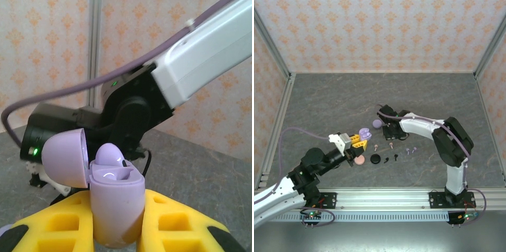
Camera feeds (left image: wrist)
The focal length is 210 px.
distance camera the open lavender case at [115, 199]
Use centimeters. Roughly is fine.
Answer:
7 centimeters.
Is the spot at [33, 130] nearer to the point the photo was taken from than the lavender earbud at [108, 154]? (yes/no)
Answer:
No.
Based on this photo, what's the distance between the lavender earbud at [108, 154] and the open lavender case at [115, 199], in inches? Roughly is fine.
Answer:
1 inch.
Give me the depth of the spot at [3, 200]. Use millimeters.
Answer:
396 millimeters.
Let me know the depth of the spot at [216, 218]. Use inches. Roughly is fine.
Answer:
17 inches.
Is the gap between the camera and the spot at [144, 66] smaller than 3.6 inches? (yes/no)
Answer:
No.
